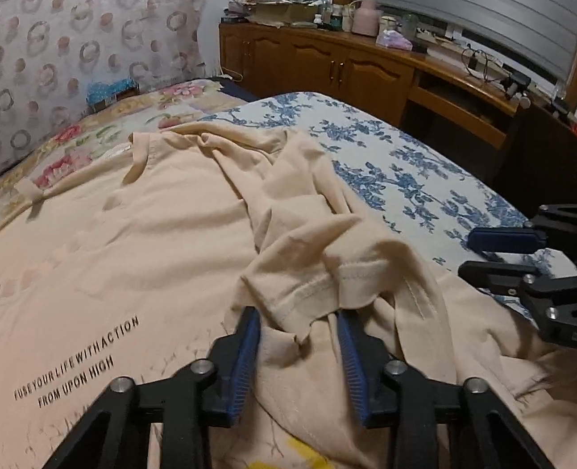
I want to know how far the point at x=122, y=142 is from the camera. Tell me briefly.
About 0.768 meters from the camera.

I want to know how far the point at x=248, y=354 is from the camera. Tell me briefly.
About 0.091 meters from the camera.

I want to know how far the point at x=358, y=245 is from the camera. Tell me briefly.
About 0.112 meters from the camera.

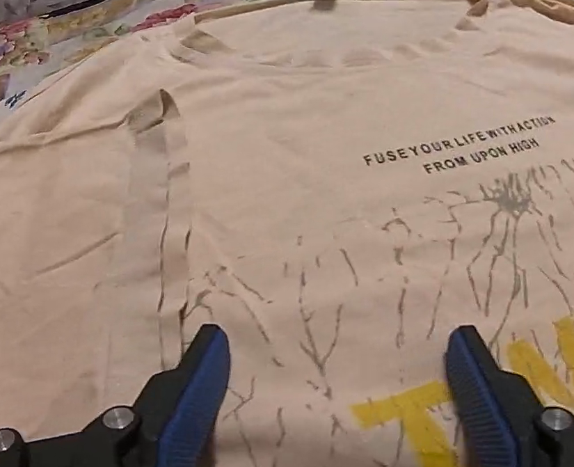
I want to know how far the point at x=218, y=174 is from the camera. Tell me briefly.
About 0.167 meters from the camera.

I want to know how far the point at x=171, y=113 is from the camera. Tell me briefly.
About 0.195 meters from the camera.

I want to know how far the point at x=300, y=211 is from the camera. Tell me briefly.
About 0.152 meters from the camera.

